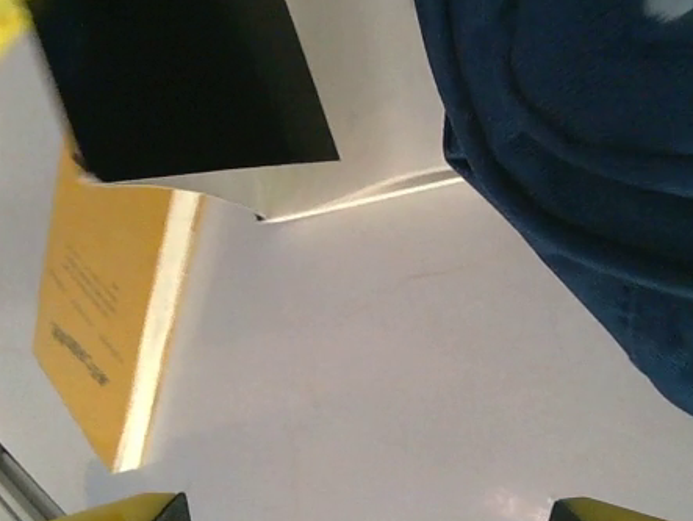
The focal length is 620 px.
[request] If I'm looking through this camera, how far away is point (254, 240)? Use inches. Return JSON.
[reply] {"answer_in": 11.4}
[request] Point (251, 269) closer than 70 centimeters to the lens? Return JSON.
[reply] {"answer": true}
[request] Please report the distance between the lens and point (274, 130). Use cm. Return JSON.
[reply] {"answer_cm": 16.8}
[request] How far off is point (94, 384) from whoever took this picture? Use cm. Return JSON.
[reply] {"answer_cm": 37.8}
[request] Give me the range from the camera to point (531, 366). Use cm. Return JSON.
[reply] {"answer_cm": 19.6}
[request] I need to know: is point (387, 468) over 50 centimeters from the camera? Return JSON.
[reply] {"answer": false}
